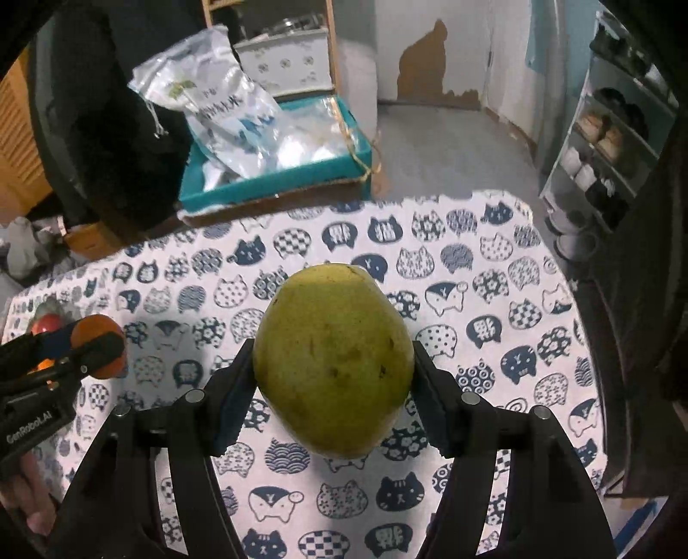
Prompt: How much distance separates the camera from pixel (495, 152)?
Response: Approximately 39.2 inches.

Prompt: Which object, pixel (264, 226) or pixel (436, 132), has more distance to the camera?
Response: Pixel (436, 132).

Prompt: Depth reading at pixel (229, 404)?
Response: Approximately 2.9 inches.

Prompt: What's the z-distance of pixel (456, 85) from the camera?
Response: Approximately 45.1 inches.

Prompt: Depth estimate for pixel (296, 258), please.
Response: Approximately 11.2 inches.

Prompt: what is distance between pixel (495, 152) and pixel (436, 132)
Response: Approximately 12.2 inches.

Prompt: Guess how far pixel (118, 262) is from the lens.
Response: Approximately 11.4 inches.

